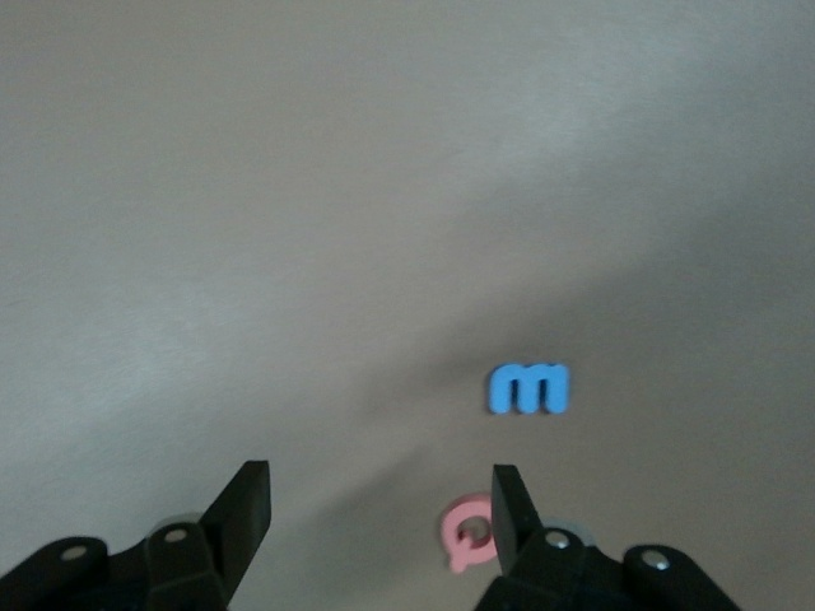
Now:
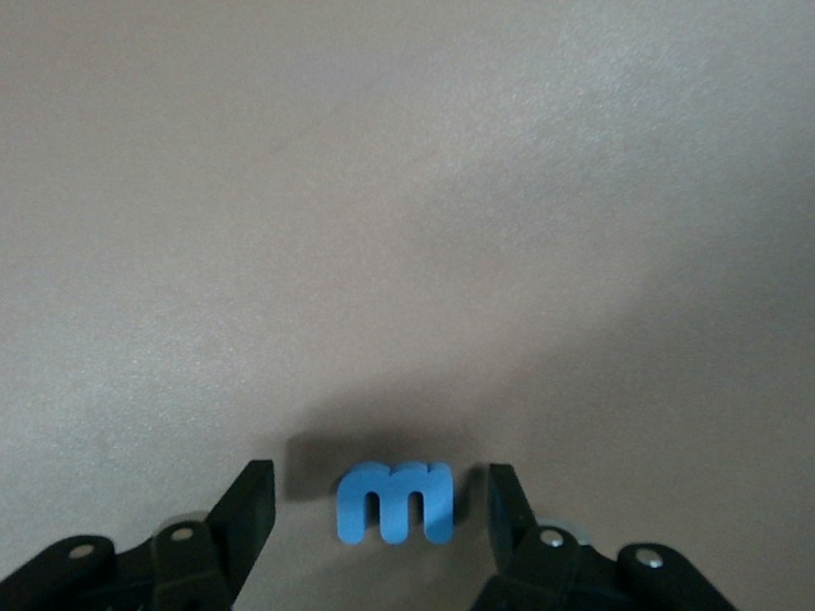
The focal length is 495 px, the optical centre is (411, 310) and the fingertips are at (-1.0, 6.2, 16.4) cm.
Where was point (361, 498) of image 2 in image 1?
[507, 384]
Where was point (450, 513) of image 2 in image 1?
[565, 393]
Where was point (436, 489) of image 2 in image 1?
[557, 377]
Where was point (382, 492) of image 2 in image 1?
[521, 379]
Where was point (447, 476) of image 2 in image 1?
[562, 369]
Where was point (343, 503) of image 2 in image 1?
[496, 387]
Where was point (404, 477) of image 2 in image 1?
[536, 370]
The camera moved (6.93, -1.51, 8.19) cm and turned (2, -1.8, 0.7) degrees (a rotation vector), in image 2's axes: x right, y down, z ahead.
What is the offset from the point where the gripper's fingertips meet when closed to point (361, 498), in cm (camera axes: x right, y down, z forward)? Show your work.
Match in image 1: (507, 384)
Lens distortion: small
With the camera's turn undone = (507, 384) rotated by (-2, 1.8, -0.7) degrees = (525, 401)
Disparity in x = 525 - 361 = 164 px
Pixels from centre = 525 - 411 = 114 px
Depth = (focal length * move right - pixels from centre * move ahead) / disparity = (495 * 6.93 - 114 * 8.19) / 164 = (3430.35 - 933.66) / 164 = 2496.69 / 164 = 15.2 cm
Right of the camera = (x - centre x) * depth / focal length = (361 - 411) * 15.2 / 495 = -1.5 cm
Down from the camera = (y - centre y) * depth / focal length = (498 - 310) * 15.2 / 495 = 5.8 cm
Offset = (right, down, depth) - fingertips = (-1.5, 5.8, 15.2) - (-1.0, 6.2, 16.4) = (-0.5, -0.4, -1.2) cm
Would closing now pinch that exact spot? yes
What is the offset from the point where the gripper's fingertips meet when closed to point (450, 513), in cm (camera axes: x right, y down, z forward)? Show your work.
Match in image 1: (565, 393)
Lens distortion: small
With the camera's turn undone = (565, 393) rotated by (-2, 1.8, -0.7) degrees = (584, 410)
Disparity in x = 584 - 450 = 134 px
Pixels from centre = 584 - 411 = 173 px
Depth = (focal length * move right - pixels from centre * move ahead) / disparity = (495 * 6.93 - 173 * 8.19) / 134 = (3430.35 - 1416.87) / 134 = 2013.48 / 134 = 15.0 cm
Right of the camera = (x - centre x) * depth / focal length = (450 - 411) * 15.0 / 495 = 1.2 cm
Down from the camera = (y - centre y) * depth / focal length = (513 - 310) * 15.0 / 495 = 6.2 cm
Offset = (right, down, depth) - fingertips = (1.2, 6.2, 15.0) - (-1.0, 6.2, 16.4) = (2.2, 0.0, -1.4) cm
Would closing now pinch that exact spot? maybe
